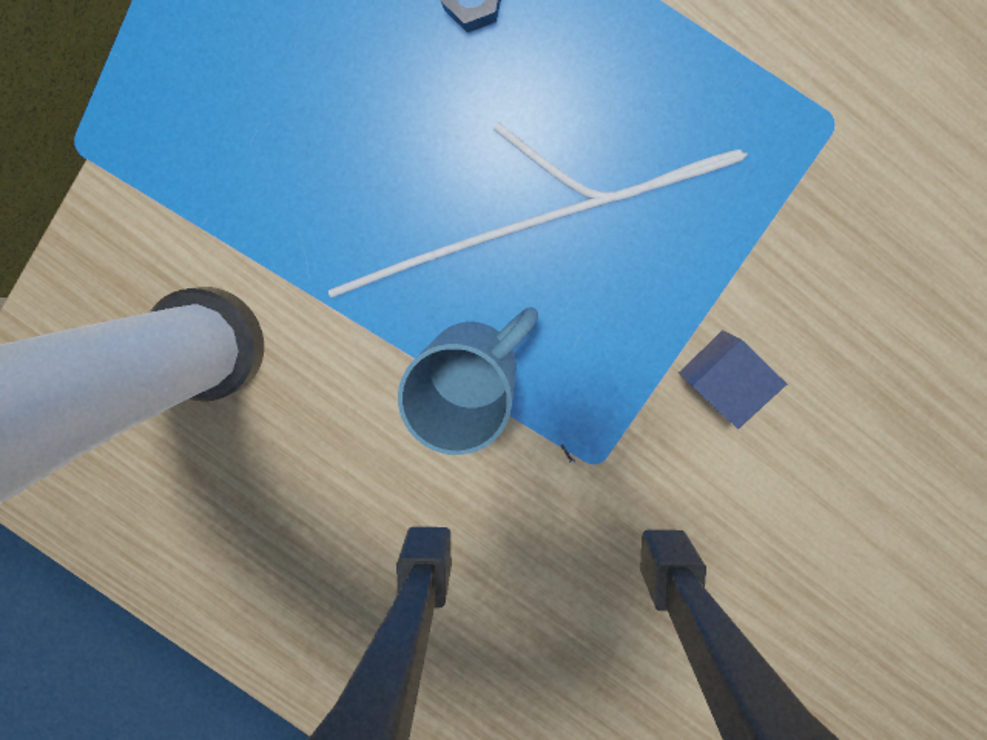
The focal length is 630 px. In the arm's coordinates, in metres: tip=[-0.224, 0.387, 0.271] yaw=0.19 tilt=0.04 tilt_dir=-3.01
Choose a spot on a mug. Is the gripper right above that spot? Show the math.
Mug: at (463, 386)
Spot straight below the gripper: (537, 340)
Gap right in the image ≈ -0.058 m
Gap up in the image ≈ -0.038 m
Image right, in the arm's axes = (cos(yaw), sin(yaw)) = (cos(0.19), sin(0.19)) = (0.982, 0.189)
Image up, in the arm's axes = (-sin(yaw), cos(yaw)) = (-0.189, 0.982)
Move = gap right * image right + gap up * image up = -0.058 * (0.982, 0.189) + (-0.038) * (-0.189, 0.982) = (-0.050, -0.048) m
Goal = tip + move = (-0.224, 0.387) + (-0.050, -0.048) = (-0.274, 0.339) m
Length of the move = sqrt((-0.050)^2 + (-0.048)^2) = 0.069 m
Lined up (within 0.02 m)? 0.069 >= 0.02, so no
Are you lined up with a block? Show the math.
Block: at (733, 378)
Spot straight below the gripper: (537, 340)
Gap right in the image ≈ 0.138 m
Gap up in the image ≈ -0.018 m
Image right, in the arm's axes = (cos(yaw), sin(yaw)) = (cos(0.19), sin(0.19)) = (0.982, 0.189)
Image up, in the arm's axes = (-sin(yaw), cos(yaw)) = (-0.189, 0.982)
Move = gap right * image right + gap up * image up = 0.138 * (0.982, 0.189) + (-0.018) * (-0.189, 0.982) = (0.139, 0.008) m
Goal = tip + move = (-0.224, 0.387) + (0.139, 0.008) = (-0.085, 0.395) m
Length of the move = sqrt(0.139^2 + 0.008^2) = 0.139 m
Lined up (within 0.02 m)? 0.139 >= 0.02, so no
